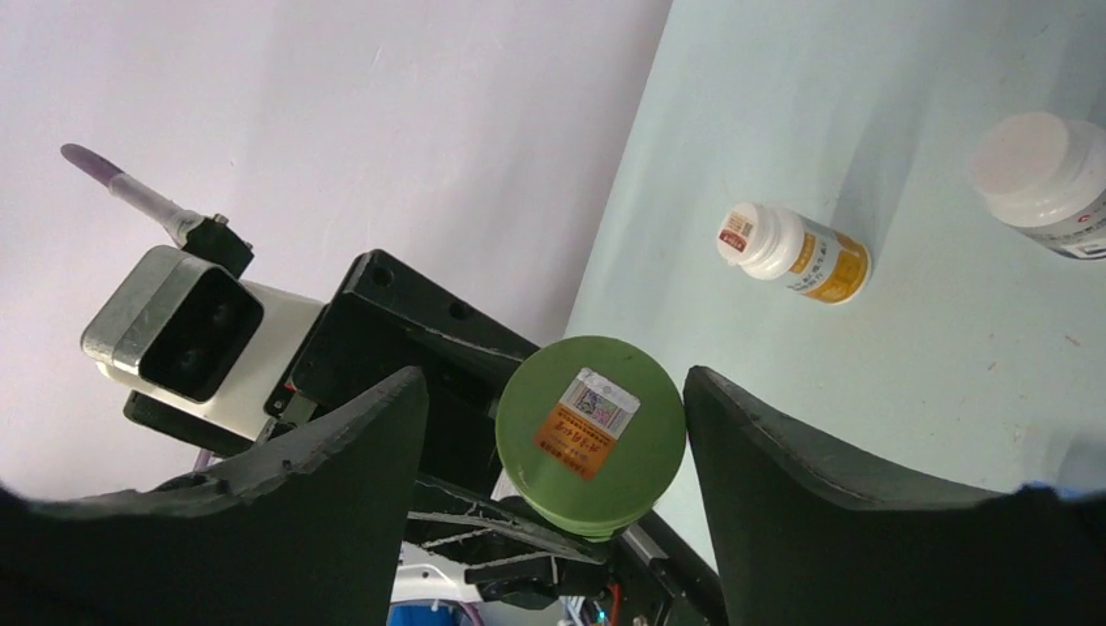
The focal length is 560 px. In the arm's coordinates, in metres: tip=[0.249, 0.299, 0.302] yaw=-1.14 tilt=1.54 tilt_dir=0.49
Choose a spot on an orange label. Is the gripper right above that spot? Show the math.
Orange label: pixel (570, 437)
Going straight down, the gripper lands at: (555, 379)
Offset right in the image ≈ 0.000 m
Offset up in the image ≈ -0.015 m
Image right, in the arm's axes = (cos(yaw), sin(yaw)) = (cos(-1.14), sin(-1.14)) = (0.418, -0.909)
Image up, in the arm's axes = (-sin(yaw), cos(yaw)) = (0.909, 0.418)
Move = offset right × image right + offset up × image up = 0.000 × (0.418, -0.909) + (-0.015) × (0.909, 0.418) = (-0.014, -0.006) m
New position = tip + move = (0.249, 0.299) + (-0.014, -0.006) = (0.235, 0.293) m
Distance to move = √((-0.014)² + (-0.006)²) = 0.015 m
Lined up (within 0.02 m)? 0.015 < 0.02, so yes
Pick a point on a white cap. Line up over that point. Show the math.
White cap: pixel (1031, 155)
Going straight down, the gripper lands at: (555, 379)
Offset right in the image ≈ 0.076 m
Offset up in the image ≈ 0.123 m
Image right, in the arm's axes = (cos(yaw), sin(yaw)) = (cos(-1.14), sin(-1.14)) = (0.418, -0.909)
Image up, in the arm's axes = (-sin(yaw), cos(yaw)) = (0.909, 0.418)
Move = offset right × image right + offset up × image up = 0.076 × (0.418, -0.909) + 0.123 × (0.909, 0.418) = (0.144, -0.018) m
New position = tip + move = (0.249, 0.299) + (0.144, -0.018) = (0.393, 0.281) m
Distance to move = √(0.144² + (-0.018)²) = 0.145 m
Lined up to begin with (within 0.02 m)? 0.145 ≥ 0.02, so no
